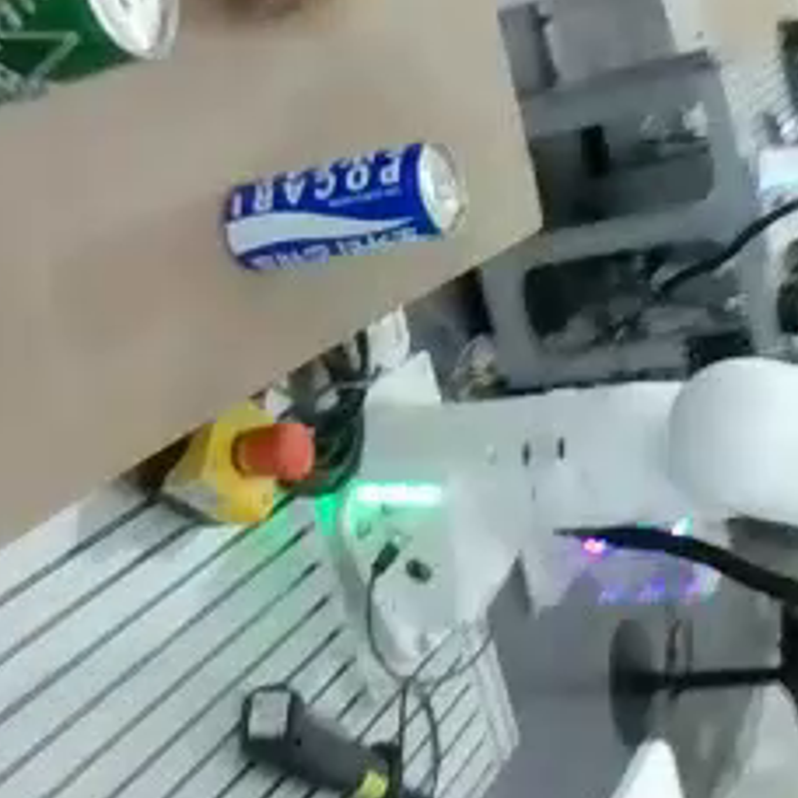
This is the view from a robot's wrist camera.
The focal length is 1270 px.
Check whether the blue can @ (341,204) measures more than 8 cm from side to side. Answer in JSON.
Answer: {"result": false}
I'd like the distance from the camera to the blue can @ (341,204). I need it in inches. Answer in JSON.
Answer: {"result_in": 26.5}
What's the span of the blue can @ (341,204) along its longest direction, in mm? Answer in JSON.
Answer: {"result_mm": 138}
